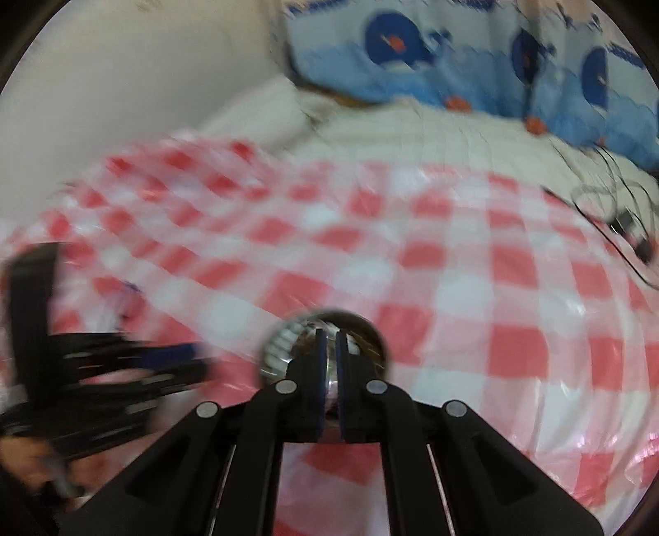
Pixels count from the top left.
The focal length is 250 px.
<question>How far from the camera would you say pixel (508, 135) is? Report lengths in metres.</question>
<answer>~0.464 metres</answer>
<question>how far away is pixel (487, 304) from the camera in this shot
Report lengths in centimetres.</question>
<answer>~20.8 centimetres</answer>
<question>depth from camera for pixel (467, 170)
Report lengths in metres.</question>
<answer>~0.355 metres</answer>
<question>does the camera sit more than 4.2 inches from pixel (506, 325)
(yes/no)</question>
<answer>yes</answer>
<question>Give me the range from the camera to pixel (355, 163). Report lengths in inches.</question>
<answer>~16.9 inches</answer>
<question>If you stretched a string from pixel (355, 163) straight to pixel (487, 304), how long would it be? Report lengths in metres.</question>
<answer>~0.338 metres</answer>
